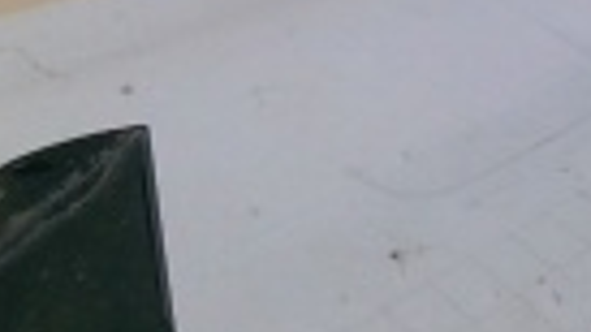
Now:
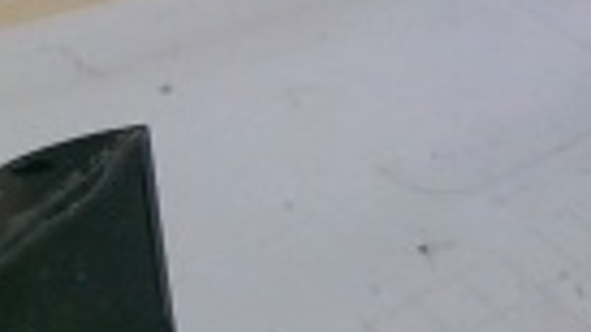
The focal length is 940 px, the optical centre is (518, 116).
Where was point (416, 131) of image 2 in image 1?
[387, 130]
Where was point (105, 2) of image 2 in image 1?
out of view
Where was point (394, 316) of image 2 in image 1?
[364, 328]
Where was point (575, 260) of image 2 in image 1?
[553, 264]
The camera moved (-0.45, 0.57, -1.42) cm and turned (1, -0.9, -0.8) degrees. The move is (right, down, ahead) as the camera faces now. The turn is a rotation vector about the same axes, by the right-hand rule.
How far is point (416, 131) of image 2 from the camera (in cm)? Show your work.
Same point in image 1: (387, 130)
Lens distortion: small
Corrected for the turn = (387, 130) rotated by (-1, 0.9, 0.8) degrees = (402, 145)
Parallax in x = 402 − 416 = -14 px
Pixels from centre = 402 − 518 = -116 px
Depth = (focal length × move right − pixels from centre × move ahead) / parallax = (940 × (-0.45) − (-116) × (-1.42)) / (-14) = (-423 − 164.72) / (-14) = -587.72 / (-14) = 42.0 cm
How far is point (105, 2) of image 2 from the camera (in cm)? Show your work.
Same point in image 1: out of view, so can't triangulate
Depth by eye ≈ 48.1 cm
